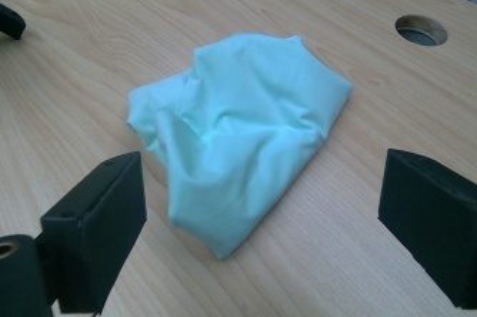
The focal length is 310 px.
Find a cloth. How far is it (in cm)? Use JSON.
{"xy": [239, 137], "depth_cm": 19.7}
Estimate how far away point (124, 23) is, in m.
0.303
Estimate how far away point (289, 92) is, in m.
0.217
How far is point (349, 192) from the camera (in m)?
0.205
